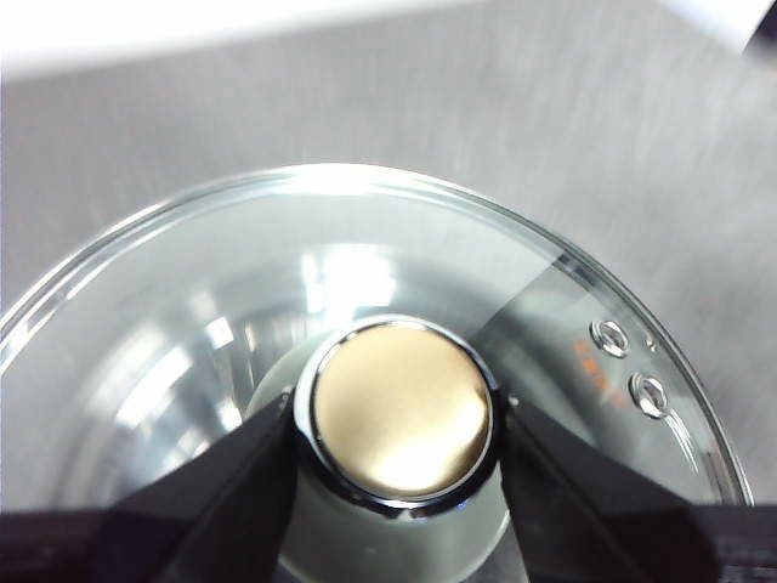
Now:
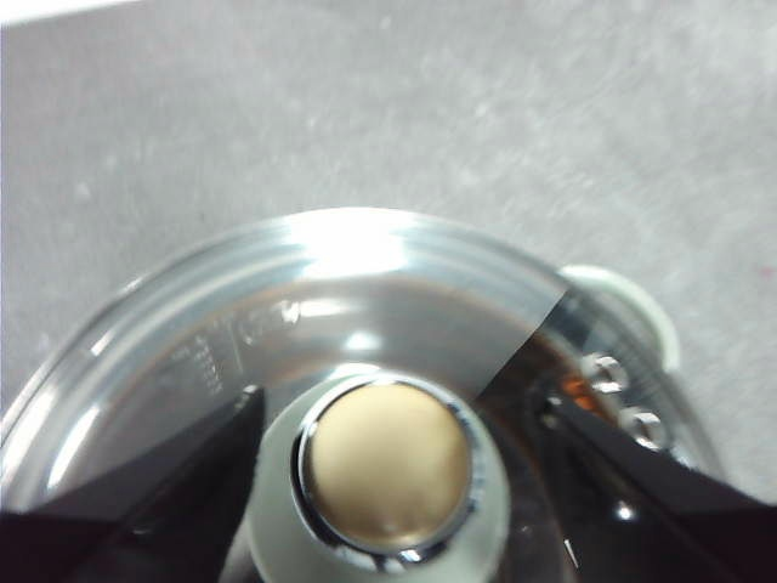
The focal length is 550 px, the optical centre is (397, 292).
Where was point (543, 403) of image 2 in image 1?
on the gripper
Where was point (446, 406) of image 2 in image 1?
moved
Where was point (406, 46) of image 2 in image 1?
[388, 91]
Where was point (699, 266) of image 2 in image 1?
hidden
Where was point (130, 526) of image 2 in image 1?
on the gripper
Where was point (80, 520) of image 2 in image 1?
on the gripper
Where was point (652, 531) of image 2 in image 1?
on the gripper
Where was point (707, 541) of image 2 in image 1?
on the gripper
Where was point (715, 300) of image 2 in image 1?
hidden
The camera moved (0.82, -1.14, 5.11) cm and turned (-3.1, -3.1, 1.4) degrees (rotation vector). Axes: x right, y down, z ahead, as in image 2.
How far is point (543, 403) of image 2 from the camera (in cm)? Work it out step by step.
In image 1: it moves with the camera, so can't triangulate
Depth ≈ 12.0 cm
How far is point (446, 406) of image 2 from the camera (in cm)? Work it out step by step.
In image 1: it moved, so can't triangulate
Depth ≈ 13.7 cm
